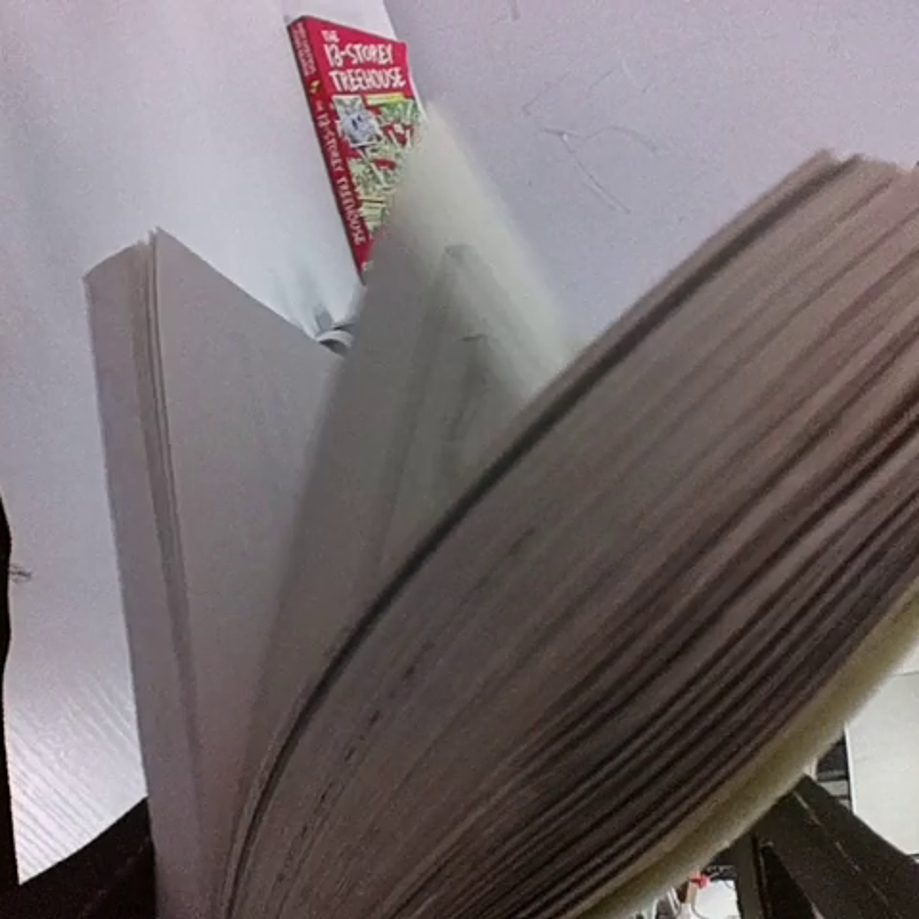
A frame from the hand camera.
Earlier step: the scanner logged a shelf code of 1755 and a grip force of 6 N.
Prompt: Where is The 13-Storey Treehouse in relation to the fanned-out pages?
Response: It is behind the fanned-out pages, on the pale surface.

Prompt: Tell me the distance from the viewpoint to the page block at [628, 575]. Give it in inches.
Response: About 2.3 in

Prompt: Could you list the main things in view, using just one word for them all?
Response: Books

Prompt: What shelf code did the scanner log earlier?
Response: The scanner logged a shelf code of 1755.

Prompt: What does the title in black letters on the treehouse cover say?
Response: The title letters are white, not black.

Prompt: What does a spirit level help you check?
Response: A spirit level helps you check whether a surface is truly horizontal or vertical.

